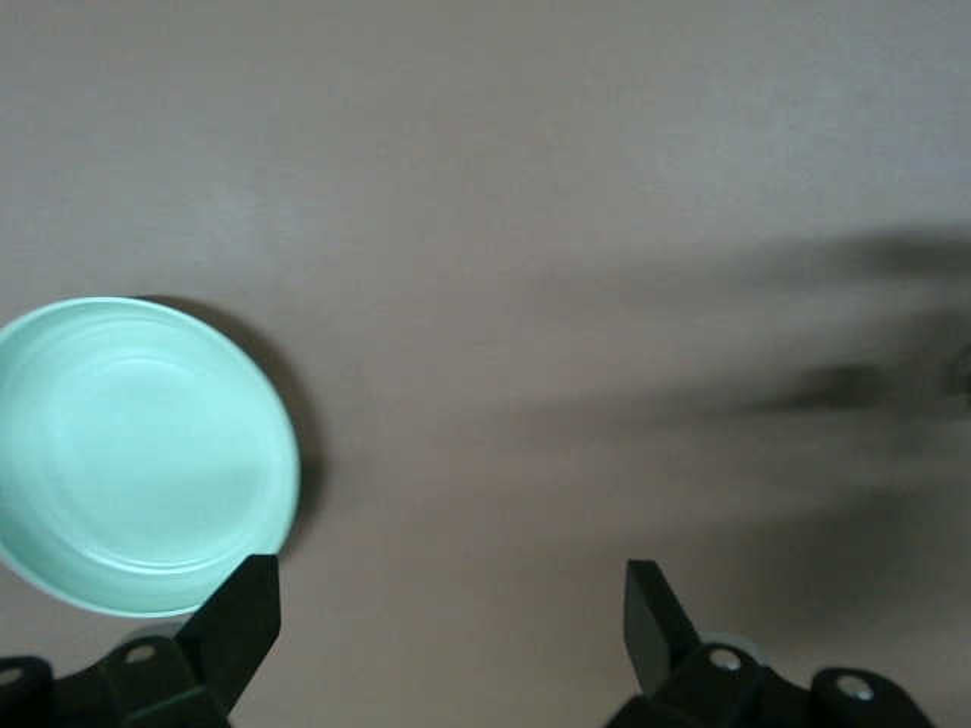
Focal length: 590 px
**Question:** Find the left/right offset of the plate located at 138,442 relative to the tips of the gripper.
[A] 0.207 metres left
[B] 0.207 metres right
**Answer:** A

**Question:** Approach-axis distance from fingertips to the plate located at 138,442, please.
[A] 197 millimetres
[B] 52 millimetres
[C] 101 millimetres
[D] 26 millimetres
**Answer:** A

